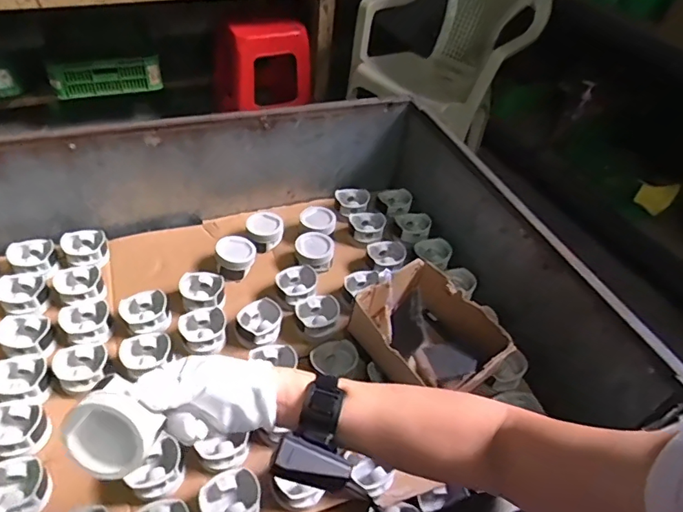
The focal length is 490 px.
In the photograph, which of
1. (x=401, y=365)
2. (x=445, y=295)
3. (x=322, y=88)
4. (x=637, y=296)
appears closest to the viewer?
(x=401, y=365)

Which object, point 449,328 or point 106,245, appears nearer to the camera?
point 449,328

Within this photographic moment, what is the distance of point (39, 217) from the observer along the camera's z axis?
0.898 m

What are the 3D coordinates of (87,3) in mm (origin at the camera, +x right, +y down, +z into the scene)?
(-741, -737, 1389)

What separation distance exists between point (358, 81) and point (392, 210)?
77.1 centimetres

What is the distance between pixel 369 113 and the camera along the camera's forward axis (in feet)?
3.337

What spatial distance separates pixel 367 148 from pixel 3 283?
743mm

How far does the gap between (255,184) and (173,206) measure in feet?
0.588

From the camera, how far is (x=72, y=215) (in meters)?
0.920

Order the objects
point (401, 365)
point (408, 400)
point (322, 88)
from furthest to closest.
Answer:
point (322, 88) > point (401, 365) > point (408, 400)

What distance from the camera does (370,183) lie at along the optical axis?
1128 millimetres

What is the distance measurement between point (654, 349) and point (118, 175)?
883 mm

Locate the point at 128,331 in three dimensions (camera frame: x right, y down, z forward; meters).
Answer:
(-0.364, 0.129, 0.820)

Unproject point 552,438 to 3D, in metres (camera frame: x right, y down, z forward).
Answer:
(0.151, 0.131, 0.363)

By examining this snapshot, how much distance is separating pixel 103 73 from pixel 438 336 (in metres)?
1.594

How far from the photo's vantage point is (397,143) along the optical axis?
107.2cm

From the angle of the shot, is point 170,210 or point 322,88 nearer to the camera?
point 170,210

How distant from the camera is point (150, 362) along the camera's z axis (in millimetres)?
747

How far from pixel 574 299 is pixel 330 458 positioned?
1.544 feet

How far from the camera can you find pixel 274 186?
1.080 metres

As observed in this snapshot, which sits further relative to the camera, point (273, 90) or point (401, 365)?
point (273, 90)

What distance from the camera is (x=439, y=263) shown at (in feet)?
3.223

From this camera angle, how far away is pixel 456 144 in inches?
36.34
